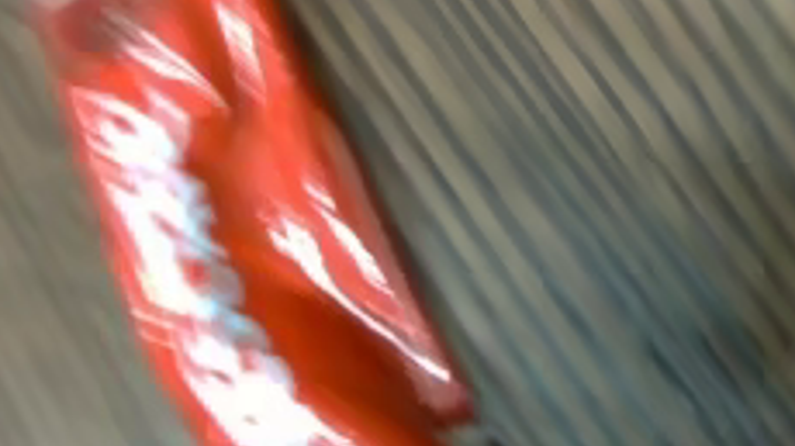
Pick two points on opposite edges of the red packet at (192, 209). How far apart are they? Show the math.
Actual span ≈ 3.1 cm
Endpoints: (108, 250), (341, 137)
Span in pixels = √((341 − 108)² + (250 − 137)²) = 259 px
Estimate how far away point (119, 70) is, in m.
0.130
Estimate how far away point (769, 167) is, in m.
0.115
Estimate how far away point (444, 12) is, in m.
0.126
